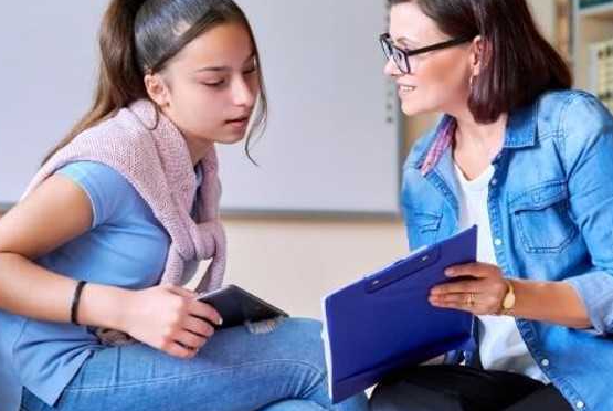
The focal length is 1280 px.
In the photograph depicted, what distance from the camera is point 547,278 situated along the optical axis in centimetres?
170

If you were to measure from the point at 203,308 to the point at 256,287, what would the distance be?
157 centimetres

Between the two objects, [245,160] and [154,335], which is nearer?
[154,335]

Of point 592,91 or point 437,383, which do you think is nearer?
point 437,383

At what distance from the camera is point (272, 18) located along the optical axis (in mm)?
3161

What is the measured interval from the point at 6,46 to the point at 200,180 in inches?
45.8

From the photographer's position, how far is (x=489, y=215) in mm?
1740

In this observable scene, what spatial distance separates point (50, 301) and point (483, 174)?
0.62m

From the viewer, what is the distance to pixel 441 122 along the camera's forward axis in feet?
6.19

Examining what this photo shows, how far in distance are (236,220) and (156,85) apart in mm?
1321

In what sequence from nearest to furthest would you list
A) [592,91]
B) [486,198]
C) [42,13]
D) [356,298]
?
[356,298], [486,198], [42,13], [592,91]

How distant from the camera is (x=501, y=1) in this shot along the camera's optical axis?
175cm

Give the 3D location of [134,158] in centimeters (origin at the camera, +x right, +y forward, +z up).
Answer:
(-22, 167, 6)

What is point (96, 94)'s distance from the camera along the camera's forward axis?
1.87 meters

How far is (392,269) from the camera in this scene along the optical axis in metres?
1.43

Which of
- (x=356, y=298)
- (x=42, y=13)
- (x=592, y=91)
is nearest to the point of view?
(x=356, y=298)

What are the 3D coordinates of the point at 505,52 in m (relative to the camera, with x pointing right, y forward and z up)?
(0.27, 1.74, 0.21)

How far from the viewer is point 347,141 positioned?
324cm

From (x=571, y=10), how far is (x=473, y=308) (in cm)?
262

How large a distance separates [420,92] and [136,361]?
540 millimetres

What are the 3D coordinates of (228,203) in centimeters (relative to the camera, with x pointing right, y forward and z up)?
(-19, 310, 0)

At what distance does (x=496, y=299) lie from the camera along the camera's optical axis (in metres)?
1.51

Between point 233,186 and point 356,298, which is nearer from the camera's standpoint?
point 356,298
